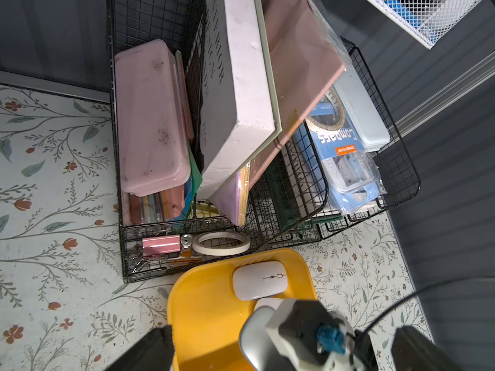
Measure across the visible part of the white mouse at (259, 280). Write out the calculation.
True size ≈ 9.9 cm
Opposite edges: (233, 285), (286, 275)
Size in the image = √((286 − 233)² + (285 − 275)²) = 54 px
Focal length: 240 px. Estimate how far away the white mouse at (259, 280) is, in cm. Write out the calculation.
Depth = focal length × true size ÷ size in the image = 240 × 9.9 ÷ 54 = 44.0 cm
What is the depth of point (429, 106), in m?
0.673
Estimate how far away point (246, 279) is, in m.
0.405
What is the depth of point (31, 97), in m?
0.359
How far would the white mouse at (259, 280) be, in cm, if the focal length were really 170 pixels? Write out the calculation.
Depth = focal length × true size ÷ size in the image = 170 × 9.9 ÷ 54 = 31.2 cm
